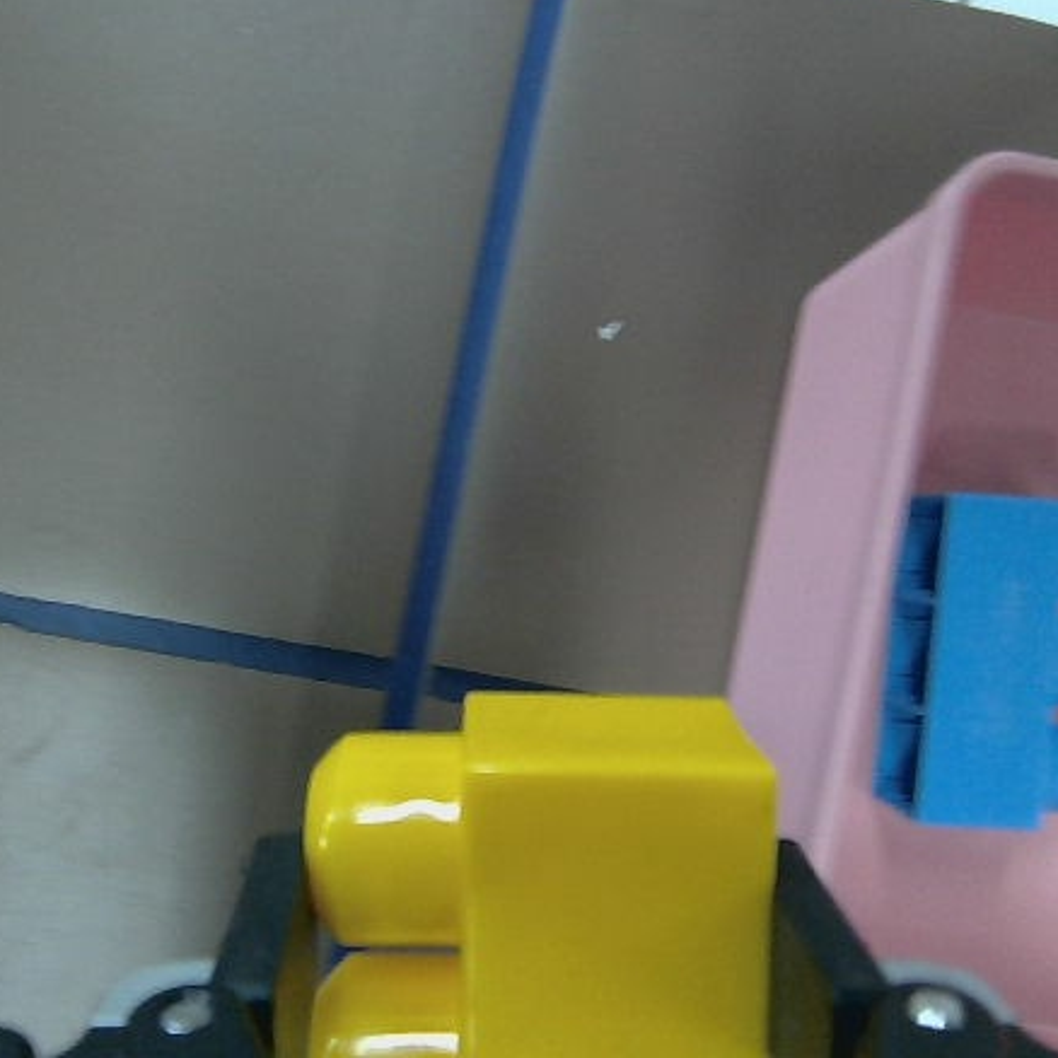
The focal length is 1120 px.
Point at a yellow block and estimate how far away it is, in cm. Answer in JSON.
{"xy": [583, 841], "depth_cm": 13.4}
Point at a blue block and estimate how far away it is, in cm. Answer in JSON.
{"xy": [986, 653], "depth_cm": 31.9}
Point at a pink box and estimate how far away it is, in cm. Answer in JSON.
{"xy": [1022, 344], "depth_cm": 35.5}
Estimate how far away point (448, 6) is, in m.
0.35
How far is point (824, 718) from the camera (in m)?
0.26
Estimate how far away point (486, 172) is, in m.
0.35
